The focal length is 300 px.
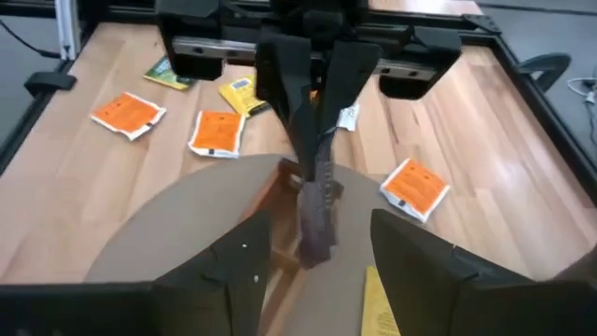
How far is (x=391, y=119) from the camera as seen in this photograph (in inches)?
17.59

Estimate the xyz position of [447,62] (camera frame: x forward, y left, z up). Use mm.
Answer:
(200, -101, 72)

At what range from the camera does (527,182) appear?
0.401 metres

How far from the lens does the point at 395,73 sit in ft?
0.677

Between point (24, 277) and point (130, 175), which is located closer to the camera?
point (24, 277)

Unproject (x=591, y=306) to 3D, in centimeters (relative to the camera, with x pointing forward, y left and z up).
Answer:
(3.7, -3.6, -1.7)

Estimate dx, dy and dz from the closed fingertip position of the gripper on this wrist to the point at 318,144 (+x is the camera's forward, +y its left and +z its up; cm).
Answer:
(5.9, -0.2, 3.3)

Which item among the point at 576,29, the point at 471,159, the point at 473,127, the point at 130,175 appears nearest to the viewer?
the point at 130,175

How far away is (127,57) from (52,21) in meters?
0.174

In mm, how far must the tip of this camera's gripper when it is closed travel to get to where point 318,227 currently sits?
64

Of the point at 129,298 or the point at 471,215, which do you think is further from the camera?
the point at 471,215

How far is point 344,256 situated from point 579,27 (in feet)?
11.438

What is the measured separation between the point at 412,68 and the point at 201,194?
0.254 meters

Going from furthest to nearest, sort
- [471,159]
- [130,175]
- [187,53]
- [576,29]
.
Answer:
[576,29] > [471,159] > [130,175] > [187,53]

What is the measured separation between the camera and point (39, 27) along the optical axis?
1.645 feet

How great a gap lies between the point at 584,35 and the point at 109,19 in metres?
3.438

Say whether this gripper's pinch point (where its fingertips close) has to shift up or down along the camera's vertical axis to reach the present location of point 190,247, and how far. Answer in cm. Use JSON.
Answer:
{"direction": "down", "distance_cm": 6.1}

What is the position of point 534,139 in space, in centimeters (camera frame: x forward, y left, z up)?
(45.0, -35.7, 4.5)

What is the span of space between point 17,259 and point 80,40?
362 millimetres

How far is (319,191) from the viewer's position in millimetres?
168

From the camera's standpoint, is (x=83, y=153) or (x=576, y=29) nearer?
(x=83, y=153)

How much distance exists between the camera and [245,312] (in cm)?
7.0

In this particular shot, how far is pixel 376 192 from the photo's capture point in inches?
14.51

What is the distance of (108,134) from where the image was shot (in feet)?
1.261

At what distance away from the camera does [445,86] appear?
504mm

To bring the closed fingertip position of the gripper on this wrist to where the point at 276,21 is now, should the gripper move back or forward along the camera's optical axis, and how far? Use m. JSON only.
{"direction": "forward", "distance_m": 0.068}
